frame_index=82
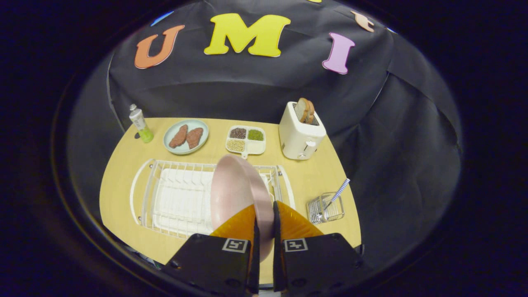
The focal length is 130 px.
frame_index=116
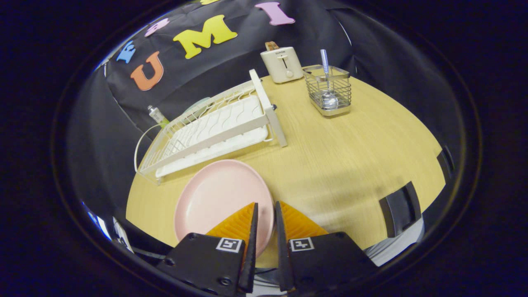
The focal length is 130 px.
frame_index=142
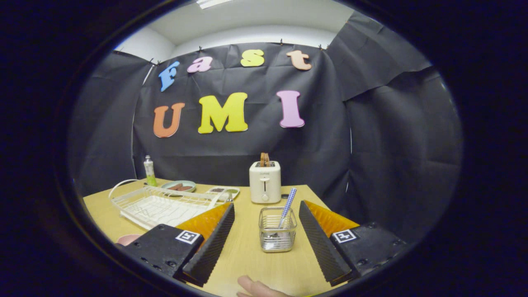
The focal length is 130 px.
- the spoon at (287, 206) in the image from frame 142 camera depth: 10.4 inches
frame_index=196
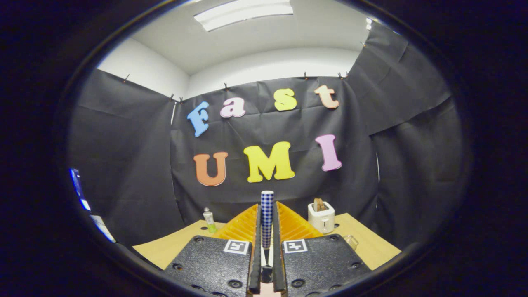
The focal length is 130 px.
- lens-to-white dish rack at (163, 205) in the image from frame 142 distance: 13.6 inches
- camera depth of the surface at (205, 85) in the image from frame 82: 20.6 inches
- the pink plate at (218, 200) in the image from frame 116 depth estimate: 7.6 inches
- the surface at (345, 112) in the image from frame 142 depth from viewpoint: 32.5 inches
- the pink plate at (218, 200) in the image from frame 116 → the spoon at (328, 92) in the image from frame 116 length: 12.1 inches
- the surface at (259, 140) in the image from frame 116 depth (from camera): 9.3 inches
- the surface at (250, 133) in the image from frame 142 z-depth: 32.7 inches
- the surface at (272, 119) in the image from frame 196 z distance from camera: 40.7 inches
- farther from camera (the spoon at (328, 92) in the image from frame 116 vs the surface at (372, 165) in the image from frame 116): The spoon at (328, 92) in the image from frame 116
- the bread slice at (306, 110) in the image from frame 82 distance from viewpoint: 17.7 inches
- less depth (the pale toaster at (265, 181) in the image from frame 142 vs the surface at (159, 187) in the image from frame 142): The pale toaster at (265, 181) in the image from frame 142
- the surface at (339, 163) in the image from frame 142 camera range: 32.7 inches
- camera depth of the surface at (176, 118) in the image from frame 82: 23.9 inches
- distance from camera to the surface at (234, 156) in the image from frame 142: 32.4 inches
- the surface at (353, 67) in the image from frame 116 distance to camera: 23.3 inches
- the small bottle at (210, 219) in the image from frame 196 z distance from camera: 25.4 inches
